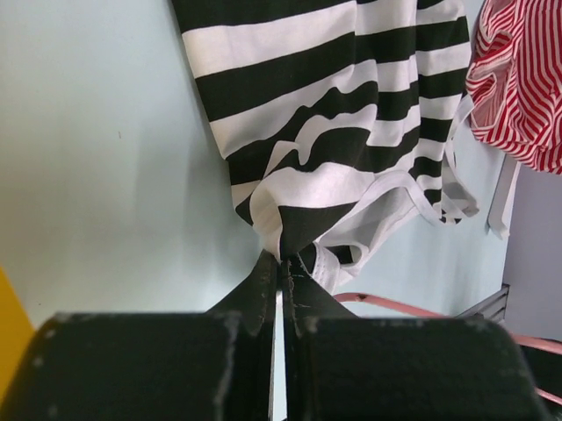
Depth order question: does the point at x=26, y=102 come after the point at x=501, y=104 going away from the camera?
no

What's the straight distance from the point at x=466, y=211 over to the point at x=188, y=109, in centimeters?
33

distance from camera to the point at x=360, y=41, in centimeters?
23

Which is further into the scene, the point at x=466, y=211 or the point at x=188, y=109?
point at x=466, y=211

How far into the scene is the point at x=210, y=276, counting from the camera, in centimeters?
18

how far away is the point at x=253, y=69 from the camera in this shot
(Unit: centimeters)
17

